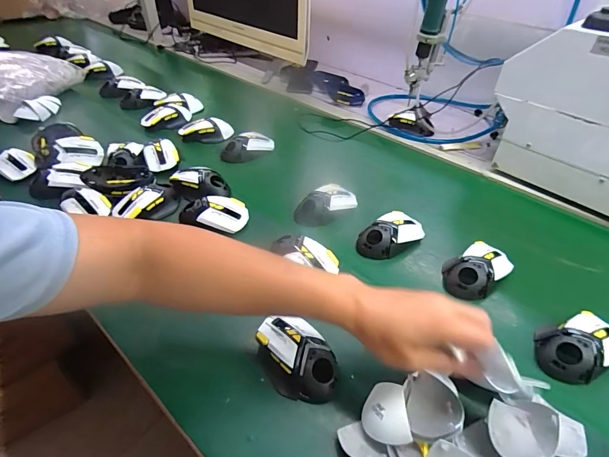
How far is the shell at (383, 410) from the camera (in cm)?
36.8
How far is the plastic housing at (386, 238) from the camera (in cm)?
58.9
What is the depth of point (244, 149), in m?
0.763
